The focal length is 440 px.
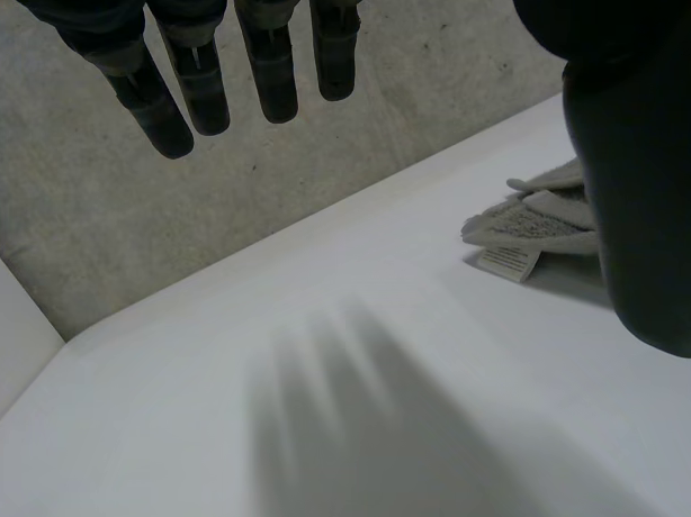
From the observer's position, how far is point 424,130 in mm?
687

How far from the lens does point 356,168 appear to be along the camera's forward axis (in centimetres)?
67.6

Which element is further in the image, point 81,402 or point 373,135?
point 373,135

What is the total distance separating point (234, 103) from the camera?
2.016 feet

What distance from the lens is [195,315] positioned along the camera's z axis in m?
0.488

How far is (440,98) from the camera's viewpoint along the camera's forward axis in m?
0.680

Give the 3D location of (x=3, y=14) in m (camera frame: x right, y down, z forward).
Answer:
(-0.410, -0.294, 0.531)

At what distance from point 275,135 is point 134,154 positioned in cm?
19.3

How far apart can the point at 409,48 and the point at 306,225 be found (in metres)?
0.302

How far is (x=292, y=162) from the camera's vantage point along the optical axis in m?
0.652

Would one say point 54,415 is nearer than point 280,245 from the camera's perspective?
Yes

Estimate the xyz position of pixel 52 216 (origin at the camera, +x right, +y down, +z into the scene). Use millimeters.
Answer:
(-398, -57, 595)

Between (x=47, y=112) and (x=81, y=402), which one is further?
(x=47, y=112)

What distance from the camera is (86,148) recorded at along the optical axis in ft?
1.921

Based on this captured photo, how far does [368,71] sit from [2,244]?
1.835 feet

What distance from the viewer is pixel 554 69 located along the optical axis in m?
0.711

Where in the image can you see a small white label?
(508,262)

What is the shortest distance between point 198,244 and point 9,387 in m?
0.280
